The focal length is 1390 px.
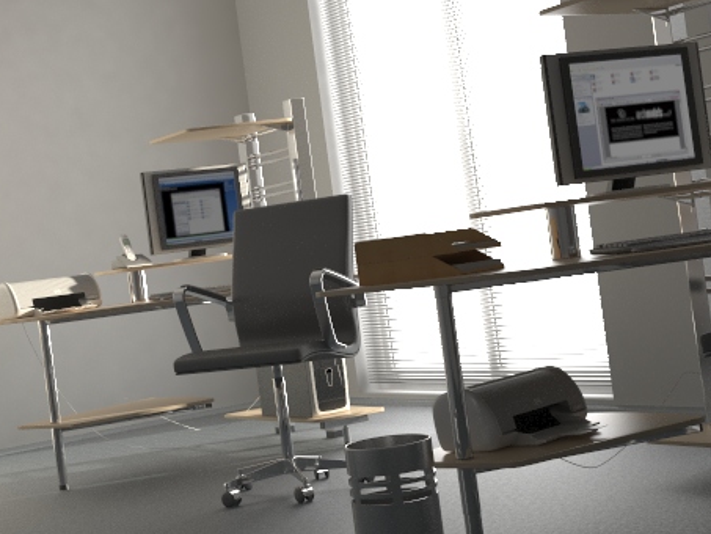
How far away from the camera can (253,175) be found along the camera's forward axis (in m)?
6.76

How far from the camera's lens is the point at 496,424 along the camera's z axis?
3.50m

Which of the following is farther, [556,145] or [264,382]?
[264,382]

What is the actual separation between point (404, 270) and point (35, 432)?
4.48 meters

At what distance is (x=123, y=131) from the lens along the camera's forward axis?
7.92 meters

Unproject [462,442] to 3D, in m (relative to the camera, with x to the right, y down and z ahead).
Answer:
(0.26, 0.43, 3.45)

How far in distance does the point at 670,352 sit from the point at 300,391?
5.19ft

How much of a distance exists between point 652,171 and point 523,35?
2.62 meters

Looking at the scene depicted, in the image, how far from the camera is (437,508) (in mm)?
3275

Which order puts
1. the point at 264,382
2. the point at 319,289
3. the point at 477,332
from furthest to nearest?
the point at 477,332
the point at 264,382
the point at 319,289

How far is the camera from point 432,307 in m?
7.39

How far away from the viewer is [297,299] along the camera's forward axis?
5162mm

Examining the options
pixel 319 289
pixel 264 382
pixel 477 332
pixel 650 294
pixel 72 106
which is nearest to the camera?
pixel 319 289

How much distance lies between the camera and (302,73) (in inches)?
309

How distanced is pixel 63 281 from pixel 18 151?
5.83 ft

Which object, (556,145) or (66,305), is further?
(66,305)

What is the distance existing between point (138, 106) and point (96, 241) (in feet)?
2.73

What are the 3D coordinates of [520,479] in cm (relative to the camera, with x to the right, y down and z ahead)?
(55, 71, 469)

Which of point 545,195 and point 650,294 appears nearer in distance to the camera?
point 650,294

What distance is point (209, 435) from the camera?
23.2ft

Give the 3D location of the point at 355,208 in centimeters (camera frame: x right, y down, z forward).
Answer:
(0, -33, 780)

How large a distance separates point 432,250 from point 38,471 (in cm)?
357

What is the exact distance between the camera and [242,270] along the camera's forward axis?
17.3ft
